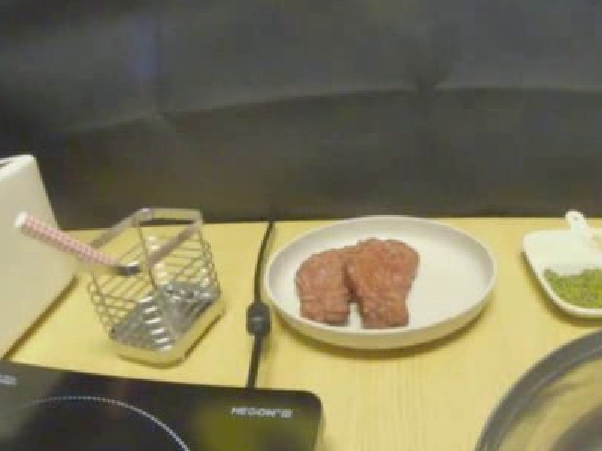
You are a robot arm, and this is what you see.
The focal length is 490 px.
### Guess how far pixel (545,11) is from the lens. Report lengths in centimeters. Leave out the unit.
45.2

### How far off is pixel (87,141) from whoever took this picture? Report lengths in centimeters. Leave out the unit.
61.7

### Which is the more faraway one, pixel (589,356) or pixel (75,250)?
pixel (75,250)

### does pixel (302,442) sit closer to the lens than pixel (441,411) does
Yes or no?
yes

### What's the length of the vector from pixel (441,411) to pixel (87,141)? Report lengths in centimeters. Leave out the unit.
58.5

